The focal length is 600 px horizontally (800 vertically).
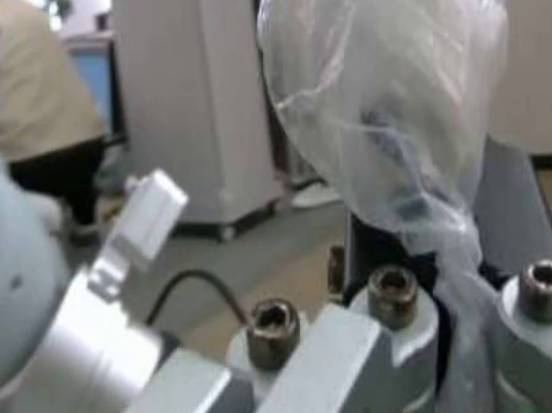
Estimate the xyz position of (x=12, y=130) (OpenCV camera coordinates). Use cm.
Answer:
(-76.9, -17.6, 193.2)

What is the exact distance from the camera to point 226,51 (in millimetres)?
2351

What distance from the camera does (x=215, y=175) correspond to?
7.796 ft

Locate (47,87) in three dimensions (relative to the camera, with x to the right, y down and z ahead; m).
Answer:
(-0.711, -0.289, 2.033)

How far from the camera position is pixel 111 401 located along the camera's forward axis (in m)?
0.335

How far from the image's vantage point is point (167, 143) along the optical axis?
2.535m

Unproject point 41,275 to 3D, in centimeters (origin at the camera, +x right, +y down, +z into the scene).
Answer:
(-11.7, 2.5, 33.3)

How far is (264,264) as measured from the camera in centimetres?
206.0

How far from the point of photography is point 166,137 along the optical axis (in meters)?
2.528

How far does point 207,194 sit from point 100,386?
6.926ft

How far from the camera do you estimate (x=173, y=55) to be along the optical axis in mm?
2395

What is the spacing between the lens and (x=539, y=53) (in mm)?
2119

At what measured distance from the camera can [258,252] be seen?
2.188 m
